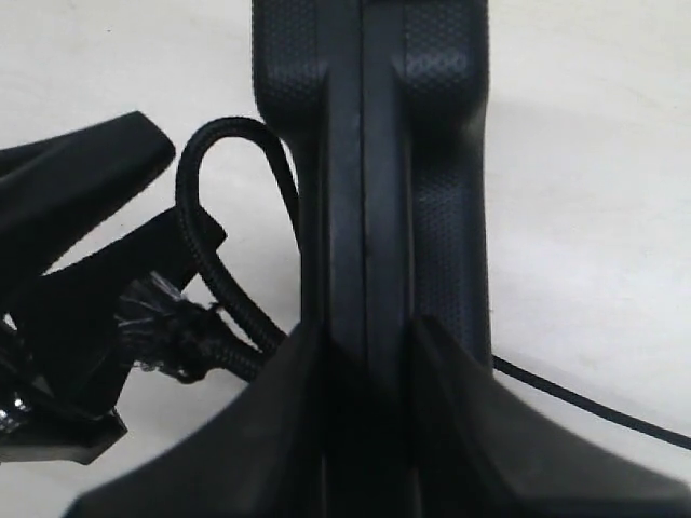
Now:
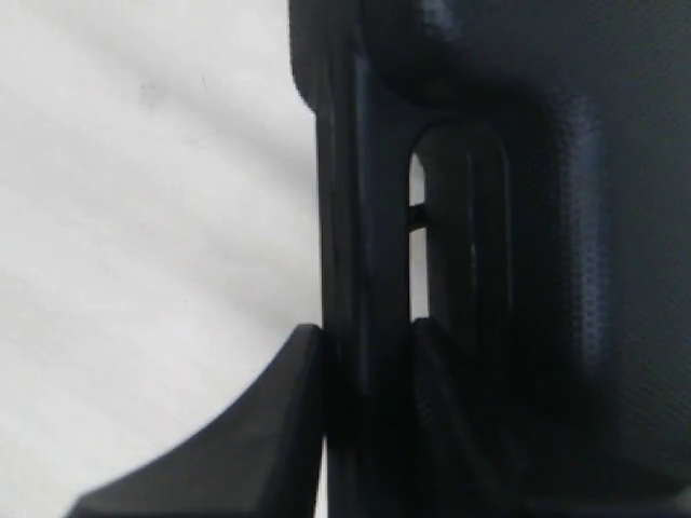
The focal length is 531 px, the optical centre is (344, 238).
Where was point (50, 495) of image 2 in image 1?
out of view
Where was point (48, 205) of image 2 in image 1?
out of view
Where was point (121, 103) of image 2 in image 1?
out of view
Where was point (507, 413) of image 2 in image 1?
on the gripper
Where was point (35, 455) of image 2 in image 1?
out of view
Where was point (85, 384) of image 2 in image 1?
out of view
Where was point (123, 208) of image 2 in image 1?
out of view
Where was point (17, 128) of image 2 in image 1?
out of view
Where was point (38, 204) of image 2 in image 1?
out of view
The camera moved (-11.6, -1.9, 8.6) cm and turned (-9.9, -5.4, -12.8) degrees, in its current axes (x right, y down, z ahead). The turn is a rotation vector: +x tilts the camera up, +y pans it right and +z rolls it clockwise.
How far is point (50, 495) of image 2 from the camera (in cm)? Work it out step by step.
In image 1: out of view, so can't triangulate
Estimated depth ≈ 32.5 cm
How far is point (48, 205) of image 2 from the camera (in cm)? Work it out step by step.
In image 1: out of view, so can't triangulate
Estimated depth ≈ 31.7 cm
